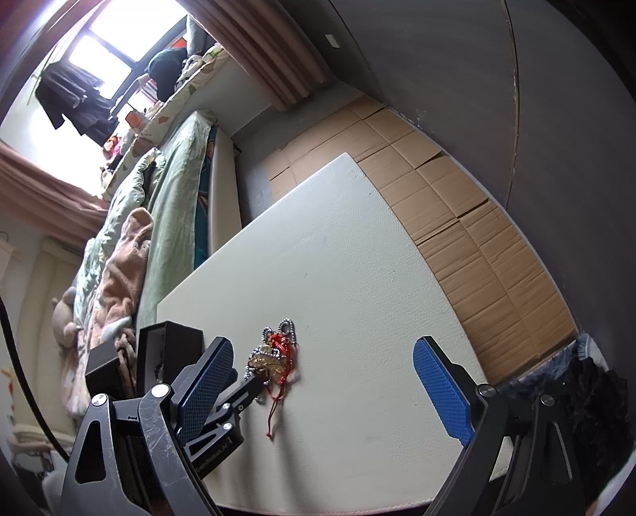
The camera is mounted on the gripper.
Of point (x=174, y=298) and point (x=434, y=151), the lower depth value goes to point (x=174, y=298).
The estimated distance from point (x=374, y=165) to point (x=147, y=304) is 83.2 centimeters.
Measured point to point, point (x=434, y=151) and point (x=371, y=223) are 70.6 centimeters apart.
The camera is separated from point (x=275, y=398) by 20.8 centimeters.
